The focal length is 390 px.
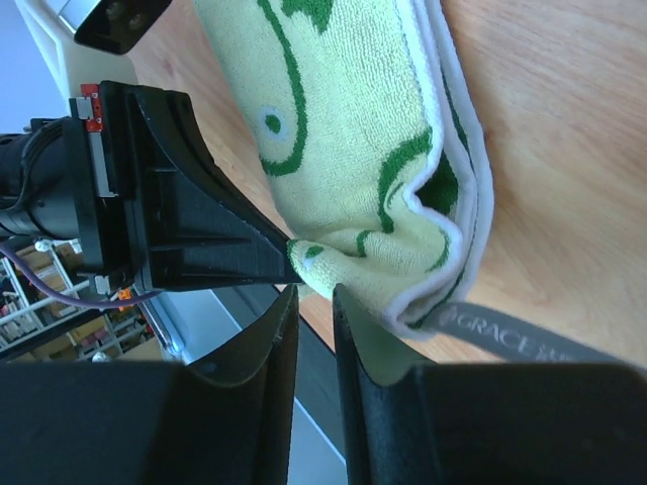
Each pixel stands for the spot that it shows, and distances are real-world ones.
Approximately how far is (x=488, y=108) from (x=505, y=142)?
13 mm

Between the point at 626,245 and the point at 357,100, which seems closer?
the point at 626,245

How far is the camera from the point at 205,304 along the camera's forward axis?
0.506m

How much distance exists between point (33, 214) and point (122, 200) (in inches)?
1.95

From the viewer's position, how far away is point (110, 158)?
0.170 m

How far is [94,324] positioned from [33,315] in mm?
646

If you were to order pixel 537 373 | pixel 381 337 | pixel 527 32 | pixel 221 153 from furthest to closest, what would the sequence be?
pixel 221 153 > pixel 527 32 > pixel 381 337 > pixel 537 373

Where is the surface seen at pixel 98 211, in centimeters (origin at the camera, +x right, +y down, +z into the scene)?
(-10.1, -1.3, 17.8)

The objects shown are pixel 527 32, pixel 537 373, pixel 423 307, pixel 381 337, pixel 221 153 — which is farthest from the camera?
pixel 221 153

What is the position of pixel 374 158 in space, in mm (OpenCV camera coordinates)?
(23, -34, 161)

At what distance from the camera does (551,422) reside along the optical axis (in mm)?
31

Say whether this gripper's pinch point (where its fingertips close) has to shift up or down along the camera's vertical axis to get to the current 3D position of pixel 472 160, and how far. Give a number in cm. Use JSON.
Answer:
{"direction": "up", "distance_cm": 4.8}

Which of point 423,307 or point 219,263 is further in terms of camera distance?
point 219,263

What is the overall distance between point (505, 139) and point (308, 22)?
9.0 cm

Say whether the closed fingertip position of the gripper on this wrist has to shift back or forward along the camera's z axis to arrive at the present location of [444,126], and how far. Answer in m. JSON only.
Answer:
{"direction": "back", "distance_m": 0.021}

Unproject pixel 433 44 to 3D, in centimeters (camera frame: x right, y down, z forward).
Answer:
(3.7, -6.3, 12.5)

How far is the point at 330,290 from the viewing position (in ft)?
0.526

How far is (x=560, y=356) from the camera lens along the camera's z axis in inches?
4.65

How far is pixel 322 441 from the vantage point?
15.02 inches

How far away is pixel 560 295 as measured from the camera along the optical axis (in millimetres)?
142

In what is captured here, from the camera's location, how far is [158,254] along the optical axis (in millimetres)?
198

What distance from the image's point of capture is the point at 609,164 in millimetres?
114

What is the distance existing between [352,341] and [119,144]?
14.3 cm

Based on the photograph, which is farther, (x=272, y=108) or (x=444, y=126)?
(x=272, y=108)

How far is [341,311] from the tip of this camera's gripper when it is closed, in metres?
0.035

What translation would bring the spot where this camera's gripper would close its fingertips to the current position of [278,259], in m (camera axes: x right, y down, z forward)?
(-0.020, -0.011, 0.055)

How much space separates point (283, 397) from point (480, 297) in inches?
4.62
